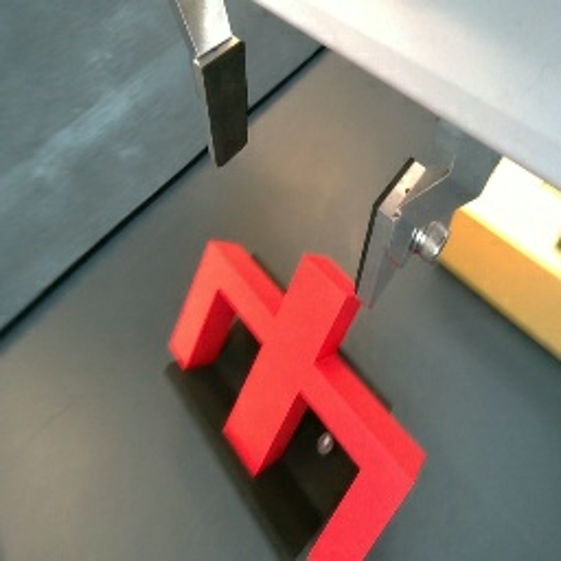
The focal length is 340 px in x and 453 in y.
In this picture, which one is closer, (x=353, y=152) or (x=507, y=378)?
(x=507, y=378)

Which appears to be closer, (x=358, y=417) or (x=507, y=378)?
(x=358, y=417)

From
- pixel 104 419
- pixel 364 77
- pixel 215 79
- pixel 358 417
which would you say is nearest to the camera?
pixel 215 79

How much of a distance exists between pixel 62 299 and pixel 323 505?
26.0cm

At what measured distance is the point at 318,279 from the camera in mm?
181

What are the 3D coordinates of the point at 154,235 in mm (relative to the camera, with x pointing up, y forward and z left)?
(32, 327, 115)

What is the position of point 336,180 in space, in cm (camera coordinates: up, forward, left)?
(7.2, 33.0, -6.0)

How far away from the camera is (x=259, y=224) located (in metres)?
0.319

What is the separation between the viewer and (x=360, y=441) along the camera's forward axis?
16.7cm

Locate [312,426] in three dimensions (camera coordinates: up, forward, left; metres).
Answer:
(-0.075, 0.234, -0.026)

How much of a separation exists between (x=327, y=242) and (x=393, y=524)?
0.169 m

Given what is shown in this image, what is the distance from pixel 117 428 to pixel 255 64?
30.7cm

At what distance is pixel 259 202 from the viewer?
0.330 meters

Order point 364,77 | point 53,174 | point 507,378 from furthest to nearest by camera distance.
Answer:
point 364,77, point 53,174, point 507,378

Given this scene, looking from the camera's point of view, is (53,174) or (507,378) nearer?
(507,378)

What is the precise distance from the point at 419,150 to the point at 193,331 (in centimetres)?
25.5

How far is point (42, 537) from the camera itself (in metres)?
0.229

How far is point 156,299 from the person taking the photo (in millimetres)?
298

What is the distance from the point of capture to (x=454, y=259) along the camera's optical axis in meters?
0.265

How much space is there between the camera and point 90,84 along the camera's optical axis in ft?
1.039

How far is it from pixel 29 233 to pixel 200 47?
0.251m

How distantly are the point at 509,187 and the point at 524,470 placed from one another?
141 millimetres

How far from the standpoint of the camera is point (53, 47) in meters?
0.306
